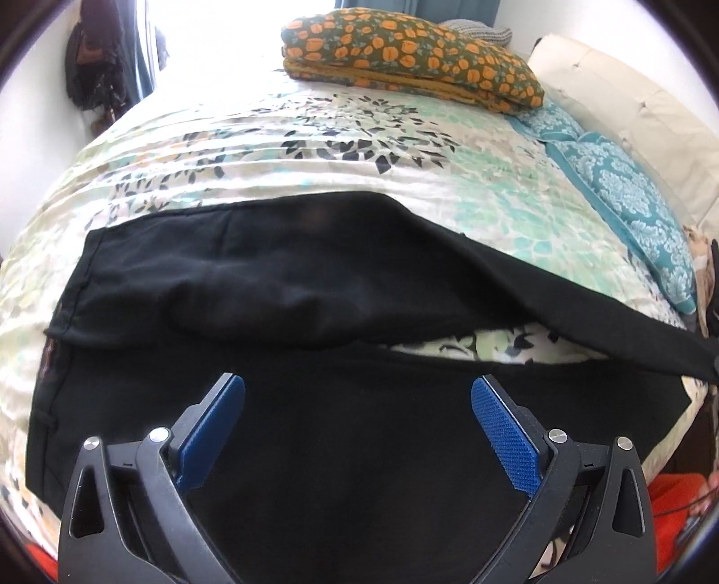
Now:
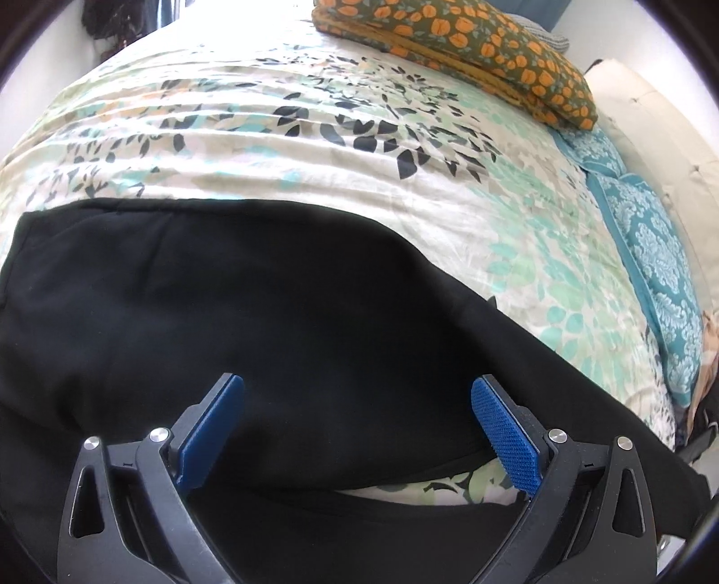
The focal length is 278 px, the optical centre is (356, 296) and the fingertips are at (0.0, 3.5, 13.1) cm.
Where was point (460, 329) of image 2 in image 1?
[448, 252]
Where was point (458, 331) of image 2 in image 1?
[447, 254]
